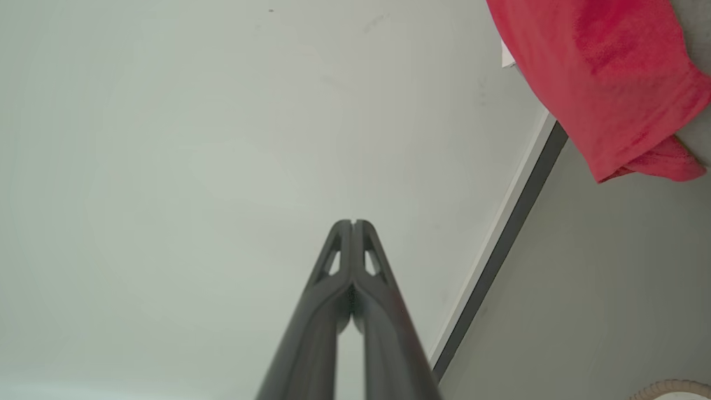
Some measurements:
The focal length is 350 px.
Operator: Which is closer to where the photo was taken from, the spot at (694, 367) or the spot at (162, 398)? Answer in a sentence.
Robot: Depth-wise, of the spot at (694, 367) and the spot at (162, 398), the nearer is the spot at (694, 367).
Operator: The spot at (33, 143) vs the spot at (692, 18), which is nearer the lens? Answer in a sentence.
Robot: Of the spot at (33, 143) and the spot at (692, 18), the one in front from the camera's view is the spot at (692, 18).
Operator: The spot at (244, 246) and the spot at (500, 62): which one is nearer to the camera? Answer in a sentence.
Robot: Of the spot at (244, 246) and the spot at (500, 62), the one in front from the camera's view is the spot at (500, 62).
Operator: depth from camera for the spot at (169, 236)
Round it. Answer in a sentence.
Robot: The distance from the camera to the spot at (169, 236) is 28 in.
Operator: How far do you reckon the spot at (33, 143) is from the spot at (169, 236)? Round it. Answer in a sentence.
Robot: A straight line from the spot at (33, 143) to the spot at (169, 236) would be 11 in long.
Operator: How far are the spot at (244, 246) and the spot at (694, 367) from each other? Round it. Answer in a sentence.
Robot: The spot at (244, 246) and the spot at (694, 367) sit about 30 in from each other.
